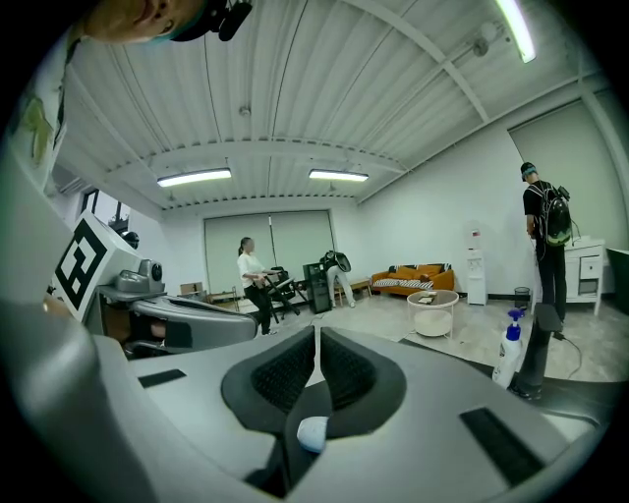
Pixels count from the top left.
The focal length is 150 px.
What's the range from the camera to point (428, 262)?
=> Approximately 2.755 metres
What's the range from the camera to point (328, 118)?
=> Approximately 1.618 metres
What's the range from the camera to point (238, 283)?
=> Approximately 3.476 metres
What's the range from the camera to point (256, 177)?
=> Approximately 2.745 metres
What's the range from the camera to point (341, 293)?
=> Approximately 3.734 metres
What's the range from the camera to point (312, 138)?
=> Approximately 1.973 metres
